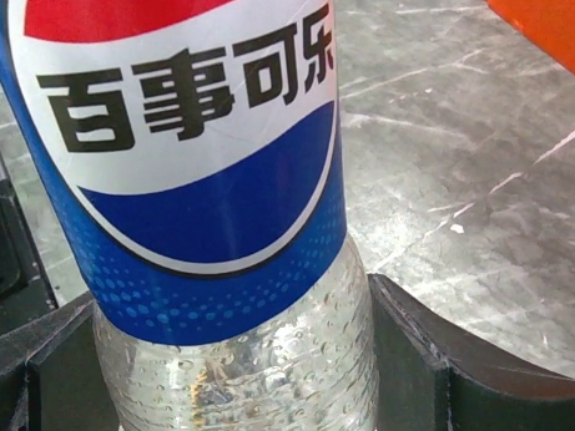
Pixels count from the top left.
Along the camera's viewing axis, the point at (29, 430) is 0.080 m out.
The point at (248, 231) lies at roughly 0.083 m from the camera.
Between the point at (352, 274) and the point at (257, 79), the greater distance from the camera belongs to the point at (352, 274).
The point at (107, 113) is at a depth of 0.068 m.
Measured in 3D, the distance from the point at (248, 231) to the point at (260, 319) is 0.019 m.
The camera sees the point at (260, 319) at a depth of 0.093 m.
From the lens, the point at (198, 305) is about 0.088 m away.
